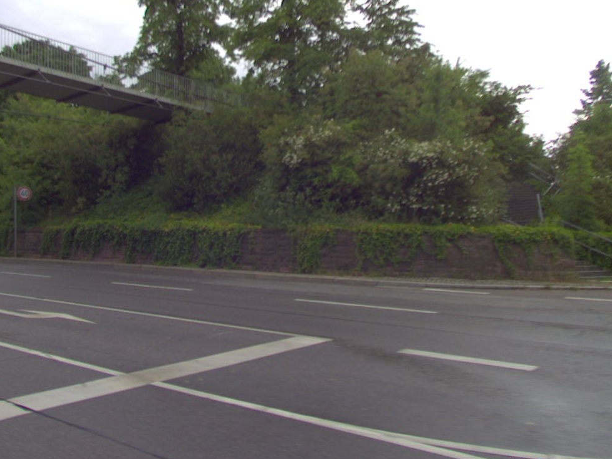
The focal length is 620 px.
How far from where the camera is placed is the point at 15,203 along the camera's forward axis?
26412 mm

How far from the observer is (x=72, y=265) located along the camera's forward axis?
23167 mm

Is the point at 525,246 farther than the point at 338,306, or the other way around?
the point at 525,246

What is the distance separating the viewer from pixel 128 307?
1187 centimetres

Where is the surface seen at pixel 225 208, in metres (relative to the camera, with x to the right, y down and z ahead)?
(-2.84, -0.72, 21.73)

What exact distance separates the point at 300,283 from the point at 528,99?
1594 cm

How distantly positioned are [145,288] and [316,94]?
12689mm

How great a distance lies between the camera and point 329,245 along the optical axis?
17.3 m

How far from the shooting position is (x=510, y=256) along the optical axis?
16.7 meters

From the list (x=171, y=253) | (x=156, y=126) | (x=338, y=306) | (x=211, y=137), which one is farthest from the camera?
(x=156, y=126)

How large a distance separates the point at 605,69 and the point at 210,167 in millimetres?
38909

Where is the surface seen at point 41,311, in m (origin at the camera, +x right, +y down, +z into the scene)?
(-4.88, 1.47, 11.17)

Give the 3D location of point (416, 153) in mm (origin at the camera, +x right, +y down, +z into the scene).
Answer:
(2976, -2019, 17457)

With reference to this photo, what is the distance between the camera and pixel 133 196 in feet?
86.9

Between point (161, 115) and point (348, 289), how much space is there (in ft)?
47.4

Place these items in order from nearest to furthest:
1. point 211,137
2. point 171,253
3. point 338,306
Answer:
1. point 338,306
2. point 171,253
3. point 211,137

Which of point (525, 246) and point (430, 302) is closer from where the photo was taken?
point (430, 302)

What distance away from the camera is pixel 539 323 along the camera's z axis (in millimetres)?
10016

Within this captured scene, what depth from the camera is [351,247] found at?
17091 mm

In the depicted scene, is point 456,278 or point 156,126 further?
point 156,126

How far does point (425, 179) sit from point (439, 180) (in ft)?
2.65

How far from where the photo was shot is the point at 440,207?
17.9 meters

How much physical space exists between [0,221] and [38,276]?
10017mm
